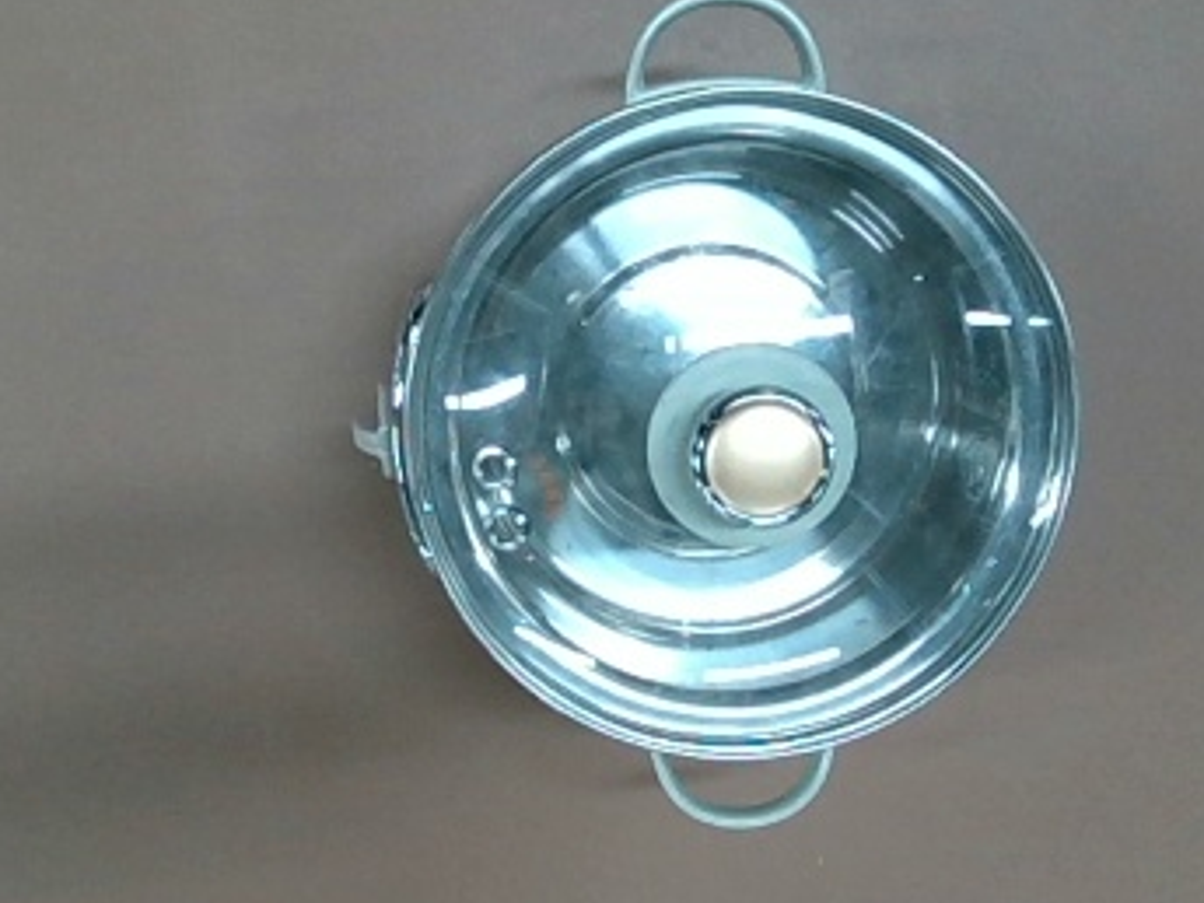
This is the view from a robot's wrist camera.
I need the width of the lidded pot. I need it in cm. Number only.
24.6
